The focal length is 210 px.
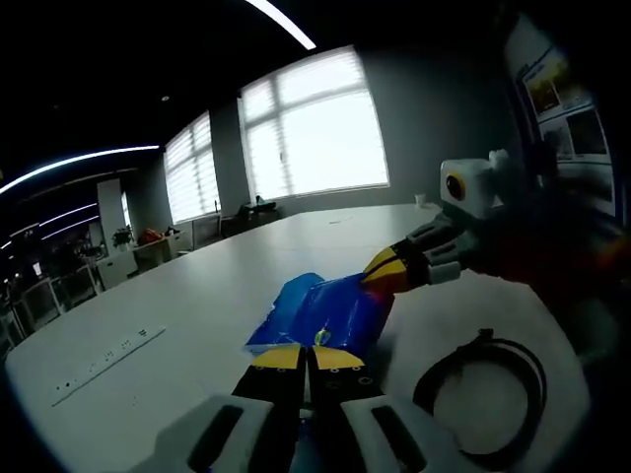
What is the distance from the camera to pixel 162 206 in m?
3.909

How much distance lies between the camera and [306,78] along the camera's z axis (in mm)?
2015

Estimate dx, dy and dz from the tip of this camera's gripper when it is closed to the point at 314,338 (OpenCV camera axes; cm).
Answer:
(0.3, 1.9, 2.4)

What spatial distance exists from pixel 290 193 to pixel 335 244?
6.955ft

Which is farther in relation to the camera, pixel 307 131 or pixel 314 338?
pixel 307 131

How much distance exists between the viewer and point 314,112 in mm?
2142

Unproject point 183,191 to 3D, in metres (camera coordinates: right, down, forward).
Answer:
(-2.683, -1.154, 3.597)

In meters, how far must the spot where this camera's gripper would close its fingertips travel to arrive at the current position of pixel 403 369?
0.111

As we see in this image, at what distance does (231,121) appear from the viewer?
8.545 ft

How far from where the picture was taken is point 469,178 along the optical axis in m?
0.144

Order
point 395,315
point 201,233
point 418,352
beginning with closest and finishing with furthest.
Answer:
point 418,352, point 395,315, point 201,233

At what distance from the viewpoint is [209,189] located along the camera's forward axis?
10.611 feet

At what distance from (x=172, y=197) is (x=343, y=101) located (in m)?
4.081

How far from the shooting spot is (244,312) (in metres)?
0.308

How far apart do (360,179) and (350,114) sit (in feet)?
2.549

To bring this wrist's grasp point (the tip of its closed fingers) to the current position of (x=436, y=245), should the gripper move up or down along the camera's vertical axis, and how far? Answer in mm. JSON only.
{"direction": "up", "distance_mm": 52}

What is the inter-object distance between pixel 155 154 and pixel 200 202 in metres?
2.387

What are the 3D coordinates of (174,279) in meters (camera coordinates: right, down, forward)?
(-0.425, 0.097, 0.527)

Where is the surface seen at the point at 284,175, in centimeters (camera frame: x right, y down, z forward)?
(-37.8, -92.6, 257.2)

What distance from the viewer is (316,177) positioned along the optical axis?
2.398 meters

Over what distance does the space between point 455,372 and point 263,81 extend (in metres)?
3.415

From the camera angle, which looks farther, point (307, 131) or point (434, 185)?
point (307, 131)

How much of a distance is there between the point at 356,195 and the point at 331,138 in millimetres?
736

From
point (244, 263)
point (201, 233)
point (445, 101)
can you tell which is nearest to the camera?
point (244, 263)

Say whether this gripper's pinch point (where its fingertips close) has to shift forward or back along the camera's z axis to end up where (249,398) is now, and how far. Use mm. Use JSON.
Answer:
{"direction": "back", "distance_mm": 67}

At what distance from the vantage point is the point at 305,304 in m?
0.185

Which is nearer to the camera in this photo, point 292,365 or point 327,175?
point 292,365
